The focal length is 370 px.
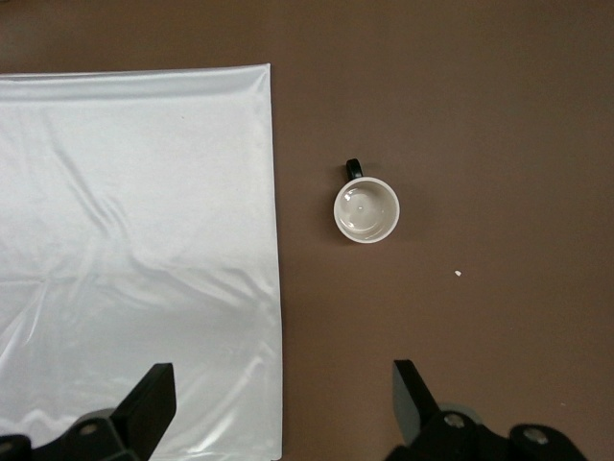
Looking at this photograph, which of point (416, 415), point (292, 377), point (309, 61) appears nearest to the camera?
point (416, 415)

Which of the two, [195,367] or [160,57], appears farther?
[195,367]

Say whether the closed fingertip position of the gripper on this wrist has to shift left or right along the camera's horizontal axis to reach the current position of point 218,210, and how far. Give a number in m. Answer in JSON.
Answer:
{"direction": "left", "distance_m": 0.143}

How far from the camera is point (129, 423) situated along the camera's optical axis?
114mm

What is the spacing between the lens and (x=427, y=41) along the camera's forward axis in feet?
1.950

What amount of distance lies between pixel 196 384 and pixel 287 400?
164 millimetres

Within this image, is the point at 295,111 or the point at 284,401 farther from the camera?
the point at 284,401

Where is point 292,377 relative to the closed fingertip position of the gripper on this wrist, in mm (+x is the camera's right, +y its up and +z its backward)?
(-19, -196, -486)

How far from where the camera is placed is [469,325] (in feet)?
2.071

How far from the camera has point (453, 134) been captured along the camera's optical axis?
1.989ft

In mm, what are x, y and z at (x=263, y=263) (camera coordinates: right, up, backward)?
(-78, -54, -633)

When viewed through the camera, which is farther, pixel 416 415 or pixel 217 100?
pixel 217 100

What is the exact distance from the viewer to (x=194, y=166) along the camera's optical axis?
2.039ft

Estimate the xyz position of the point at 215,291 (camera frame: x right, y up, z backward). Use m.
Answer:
(-0.162, -0.102, -0.639)

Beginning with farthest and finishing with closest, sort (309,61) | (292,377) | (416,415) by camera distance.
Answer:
(292,377) → (309,61) → (416,415)

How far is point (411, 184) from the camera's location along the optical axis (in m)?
0.616

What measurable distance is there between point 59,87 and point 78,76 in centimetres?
3.8

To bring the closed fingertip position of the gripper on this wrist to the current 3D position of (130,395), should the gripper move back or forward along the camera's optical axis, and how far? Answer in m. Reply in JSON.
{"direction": "back", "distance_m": 0.041}

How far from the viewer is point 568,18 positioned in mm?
584

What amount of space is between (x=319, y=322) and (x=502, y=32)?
0.560 meters

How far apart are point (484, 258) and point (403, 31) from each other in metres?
0.396

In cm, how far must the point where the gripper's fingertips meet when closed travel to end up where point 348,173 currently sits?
46.4

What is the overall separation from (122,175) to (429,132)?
51.8 centimetres

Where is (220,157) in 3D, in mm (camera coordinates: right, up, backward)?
(-149, 124, -619)

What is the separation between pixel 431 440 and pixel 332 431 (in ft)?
2.085

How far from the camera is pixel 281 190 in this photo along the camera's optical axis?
0.624 metres

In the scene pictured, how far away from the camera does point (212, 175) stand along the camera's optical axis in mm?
622
